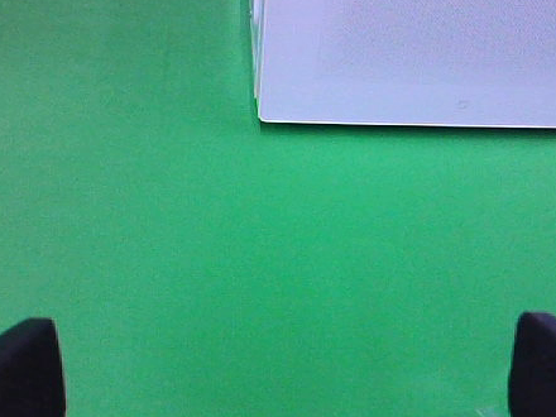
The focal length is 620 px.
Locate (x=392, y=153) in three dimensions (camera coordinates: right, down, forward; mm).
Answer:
(94, -45, 511)

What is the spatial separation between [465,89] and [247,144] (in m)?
0.180

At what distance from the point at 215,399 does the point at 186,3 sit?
1.417ft

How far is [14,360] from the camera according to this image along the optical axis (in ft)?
0.333

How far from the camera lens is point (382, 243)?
448mm

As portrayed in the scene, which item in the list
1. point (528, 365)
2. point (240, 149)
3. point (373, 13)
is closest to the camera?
point (528, 365)

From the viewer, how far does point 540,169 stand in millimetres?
505

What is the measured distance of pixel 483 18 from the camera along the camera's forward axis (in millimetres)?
444

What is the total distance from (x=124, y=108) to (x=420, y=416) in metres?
0.341

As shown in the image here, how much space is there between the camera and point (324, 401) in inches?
14.50

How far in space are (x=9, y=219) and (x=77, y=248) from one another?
57 mm

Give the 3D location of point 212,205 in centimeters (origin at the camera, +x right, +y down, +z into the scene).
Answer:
(-4.8, -0.2, 46.4)

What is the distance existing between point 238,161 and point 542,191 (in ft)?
0.793

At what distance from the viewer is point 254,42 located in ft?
1.808

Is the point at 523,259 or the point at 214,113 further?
the point at 214,113

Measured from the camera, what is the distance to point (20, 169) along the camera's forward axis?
47.8cm

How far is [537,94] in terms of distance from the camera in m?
0.499

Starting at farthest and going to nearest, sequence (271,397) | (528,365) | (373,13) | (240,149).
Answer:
(240,149) → (373,13) → (271,397) → (528,365)

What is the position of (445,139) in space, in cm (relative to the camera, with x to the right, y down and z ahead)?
(14.2, -5.8, 52.5)

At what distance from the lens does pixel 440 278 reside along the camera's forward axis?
0.430m

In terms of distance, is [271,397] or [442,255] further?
[442,255]

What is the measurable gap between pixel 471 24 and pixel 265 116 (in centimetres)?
17.0

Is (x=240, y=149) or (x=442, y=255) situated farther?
(x=240, y=149)
